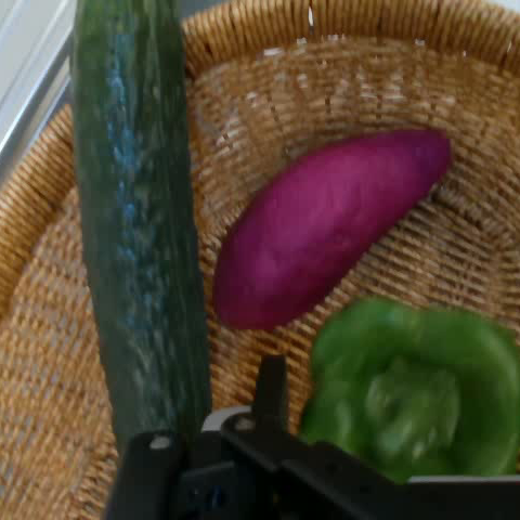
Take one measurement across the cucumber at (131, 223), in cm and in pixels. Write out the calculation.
Actual size ≈ 3.7 cm
Endpoints: (82, 228), (192, 219)
Size in the image = sqrt((192 - 82)^2 + (228 - 219)^2) = 110 px
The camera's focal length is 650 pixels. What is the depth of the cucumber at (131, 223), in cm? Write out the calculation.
Distance from the camera = focal length * actual size / size in the image = 650 * 3.7 / 110 = 21.9 cm
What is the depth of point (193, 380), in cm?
22.9
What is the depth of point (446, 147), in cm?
25.8
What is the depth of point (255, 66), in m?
0.259
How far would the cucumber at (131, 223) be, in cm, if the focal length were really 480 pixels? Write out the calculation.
Distance from the camera = focal length * actual size / size in the image = 480 * 3.7 / 110 = 16.1 cm
